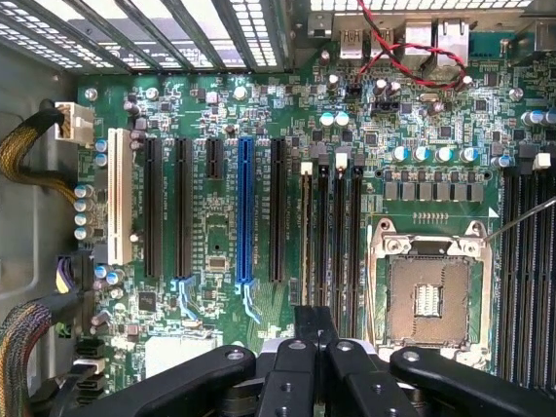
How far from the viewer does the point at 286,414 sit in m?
0.077

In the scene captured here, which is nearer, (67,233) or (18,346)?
(18,346)

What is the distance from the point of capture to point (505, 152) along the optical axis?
0.236 meters

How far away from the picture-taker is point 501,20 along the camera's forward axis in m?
0.209

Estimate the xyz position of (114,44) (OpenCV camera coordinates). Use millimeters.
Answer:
(-88, -89, 206)

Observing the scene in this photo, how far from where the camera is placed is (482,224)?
236 mm

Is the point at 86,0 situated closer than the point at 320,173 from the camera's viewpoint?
Yes

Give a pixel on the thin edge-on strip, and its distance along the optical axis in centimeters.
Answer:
(307, 235), 24.5 centimeters

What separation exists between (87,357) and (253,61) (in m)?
0.222

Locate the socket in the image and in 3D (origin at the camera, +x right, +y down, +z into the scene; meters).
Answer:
(428, 297), at (0.096, 0.057, 0.241)

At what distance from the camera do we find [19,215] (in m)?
0.220

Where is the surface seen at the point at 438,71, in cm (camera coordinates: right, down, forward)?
(9.3, -7.9, 22.0)

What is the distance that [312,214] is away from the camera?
0.802 ft

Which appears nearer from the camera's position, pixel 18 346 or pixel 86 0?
pixel 86 0

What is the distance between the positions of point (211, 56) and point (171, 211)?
10.1cm

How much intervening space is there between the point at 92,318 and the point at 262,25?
20.6cm

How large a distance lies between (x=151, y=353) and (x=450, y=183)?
0.731ft

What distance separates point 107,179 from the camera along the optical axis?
0.254 metres

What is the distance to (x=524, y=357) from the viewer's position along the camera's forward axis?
9.23 inches
